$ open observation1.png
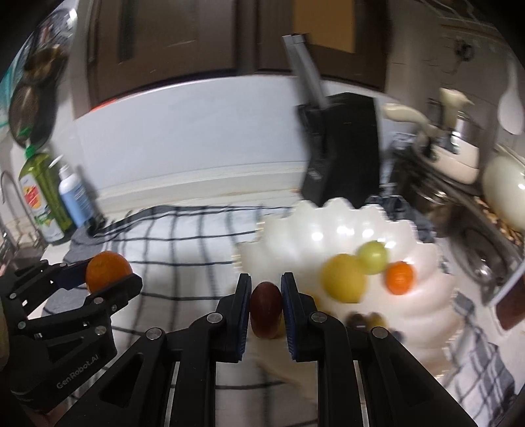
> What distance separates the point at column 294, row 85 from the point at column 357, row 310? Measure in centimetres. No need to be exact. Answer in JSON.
{"result_cm": 40}
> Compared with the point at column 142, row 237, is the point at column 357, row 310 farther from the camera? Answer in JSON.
{"result": false}
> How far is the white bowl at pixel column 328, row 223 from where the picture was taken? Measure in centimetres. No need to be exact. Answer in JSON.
{"result_cm": 30}
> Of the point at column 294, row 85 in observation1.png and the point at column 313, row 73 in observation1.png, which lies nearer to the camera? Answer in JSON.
{"result": "point at column 313, row 73 in observation1.png"}
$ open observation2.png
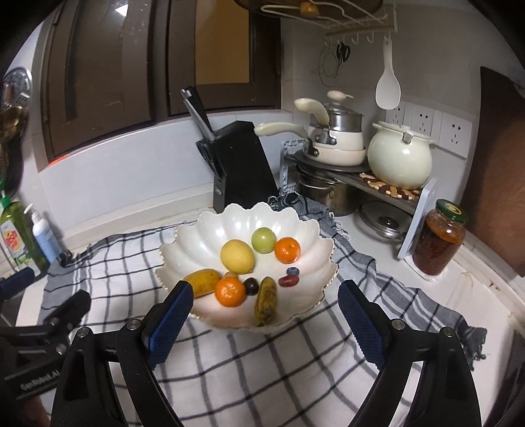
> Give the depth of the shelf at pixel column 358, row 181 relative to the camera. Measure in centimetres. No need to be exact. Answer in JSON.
{"result_cm": 40}
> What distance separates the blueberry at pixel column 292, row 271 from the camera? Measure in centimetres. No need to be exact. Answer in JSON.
{"result_cm": 33}
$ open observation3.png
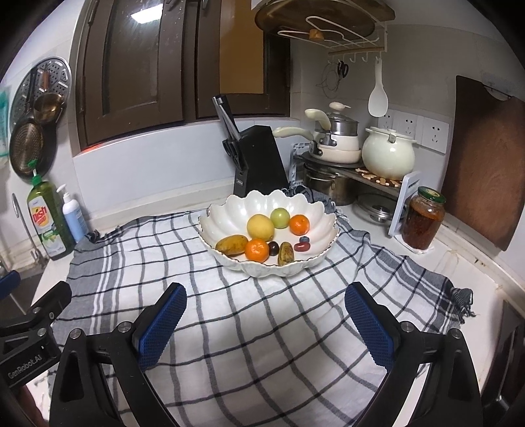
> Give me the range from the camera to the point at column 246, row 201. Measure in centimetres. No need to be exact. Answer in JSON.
{"result_cm": 52}
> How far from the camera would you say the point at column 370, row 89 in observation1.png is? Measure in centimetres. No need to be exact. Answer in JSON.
{"result_cm": 39}
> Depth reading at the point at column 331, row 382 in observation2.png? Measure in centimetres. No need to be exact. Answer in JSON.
{"result_cm": 19}
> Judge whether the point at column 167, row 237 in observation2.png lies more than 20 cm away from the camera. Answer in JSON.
{"result": true}
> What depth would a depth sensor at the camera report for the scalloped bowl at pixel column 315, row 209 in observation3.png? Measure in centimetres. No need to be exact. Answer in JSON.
{"result_cm": 48}
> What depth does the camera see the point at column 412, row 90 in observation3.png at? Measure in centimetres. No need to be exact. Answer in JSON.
{"result_cm": 39}
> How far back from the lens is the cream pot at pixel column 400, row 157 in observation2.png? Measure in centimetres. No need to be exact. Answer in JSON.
{"result_cm": 32}
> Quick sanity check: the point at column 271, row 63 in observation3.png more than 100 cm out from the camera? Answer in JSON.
{"result": false}
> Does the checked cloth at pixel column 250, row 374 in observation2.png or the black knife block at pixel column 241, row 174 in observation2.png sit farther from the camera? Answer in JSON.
{"result": "black knife block"}
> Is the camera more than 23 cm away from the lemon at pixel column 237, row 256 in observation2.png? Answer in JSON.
{"result": true}
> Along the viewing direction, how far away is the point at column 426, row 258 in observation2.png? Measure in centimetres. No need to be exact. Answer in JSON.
{"result_cm": 32}
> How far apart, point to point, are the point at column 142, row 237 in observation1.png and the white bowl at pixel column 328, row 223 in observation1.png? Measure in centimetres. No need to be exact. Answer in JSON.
{"result_cm": 33}
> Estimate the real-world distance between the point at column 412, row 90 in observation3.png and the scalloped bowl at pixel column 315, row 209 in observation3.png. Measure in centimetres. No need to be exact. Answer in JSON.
{"result_cm": 51}
